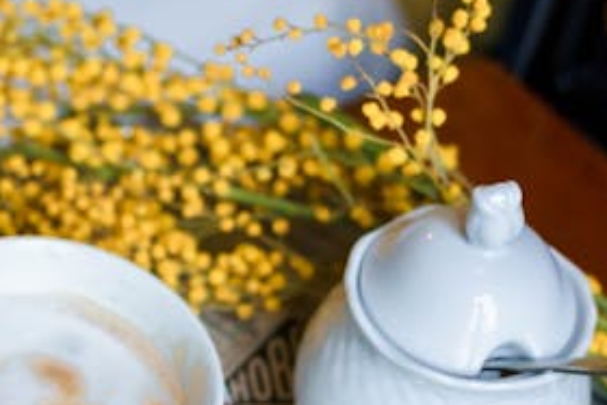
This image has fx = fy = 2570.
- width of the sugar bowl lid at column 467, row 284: 7.8 cm
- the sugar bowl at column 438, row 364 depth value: 82.7 cm
